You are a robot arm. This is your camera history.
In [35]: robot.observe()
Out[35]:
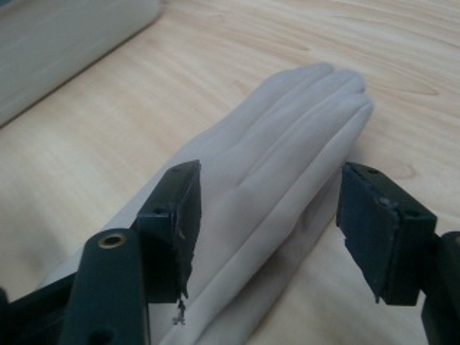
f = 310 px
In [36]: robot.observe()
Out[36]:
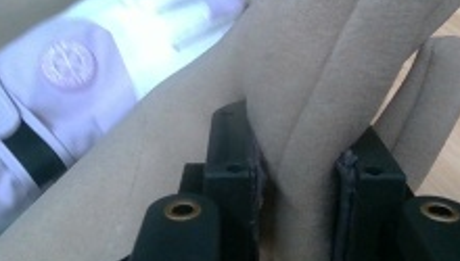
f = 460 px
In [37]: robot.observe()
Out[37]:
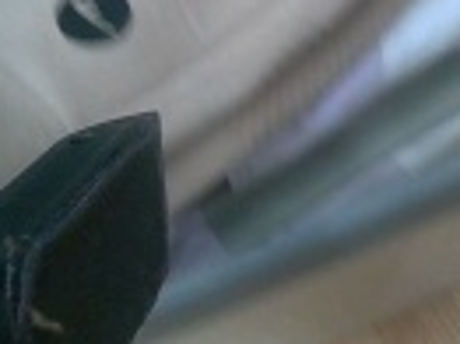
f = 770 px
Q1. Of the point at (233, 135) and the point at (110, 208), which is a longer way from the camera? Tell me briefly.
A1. The point at (233, 135), I'd say.

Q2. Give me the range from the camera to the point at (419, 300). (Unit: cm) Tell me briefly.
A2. About 21.2 centimetres.

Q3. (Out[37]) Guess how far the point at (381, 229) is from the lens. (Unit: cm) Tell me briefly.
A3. 14.1 centimetres.

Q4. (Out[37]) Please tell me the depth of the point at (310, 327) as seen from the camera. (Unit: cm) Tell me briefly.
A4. About 18.9 centimetres from the camera.

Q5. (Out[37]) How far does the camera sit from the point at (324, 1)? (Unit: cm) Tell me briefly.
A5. Maybe 18.4 centimetres.

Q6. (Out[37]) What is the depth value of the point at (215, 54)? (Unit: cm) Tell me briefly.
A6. 18.7 centimetres from the camera.

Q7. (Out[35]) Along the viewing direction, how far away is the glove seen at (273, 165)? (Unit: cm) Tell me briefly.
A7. The depth is 14.2 centimetres.

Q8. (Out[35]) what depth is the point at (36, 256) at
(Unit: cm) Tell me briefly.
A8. The point at (36, 256) sits about 18.9 centimetres away.

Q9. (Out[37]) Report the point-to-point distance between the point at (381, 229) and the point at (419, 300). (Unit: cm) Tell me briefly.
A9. 7.9 centimetres or so.

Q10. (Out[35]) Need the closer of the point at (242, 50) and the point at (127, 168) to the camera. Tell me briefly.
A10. It's the point at (127, 168).

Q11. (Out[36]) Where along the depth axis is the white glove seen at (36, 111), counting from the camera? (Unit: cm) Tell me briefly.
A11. Close to 24.0 centimetres.

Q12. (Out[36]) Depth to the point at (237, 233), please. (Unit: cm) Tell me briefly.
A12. I'd estimate 7.4 centimetres.

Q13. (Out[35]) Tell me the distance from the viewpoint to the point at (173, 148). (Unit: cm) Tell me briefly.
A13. The camera is 21.4 centimetres from the point at (173, 148).

